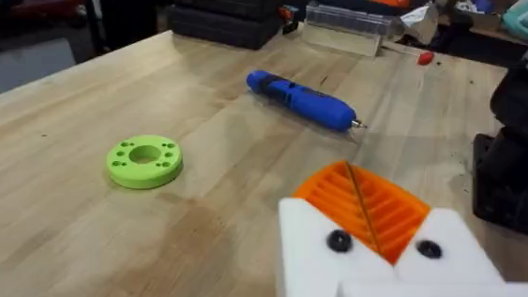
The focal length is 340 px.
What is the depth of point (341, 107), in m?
0.513
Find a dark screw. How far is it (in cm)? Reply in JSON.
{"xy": [338, 240], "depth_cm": 13.7}
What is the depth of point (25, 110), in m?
0.521
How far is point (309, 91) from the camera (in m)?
0.547
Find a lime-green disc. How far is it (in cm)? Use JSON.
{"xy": [144, 160], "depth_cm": 44.1}
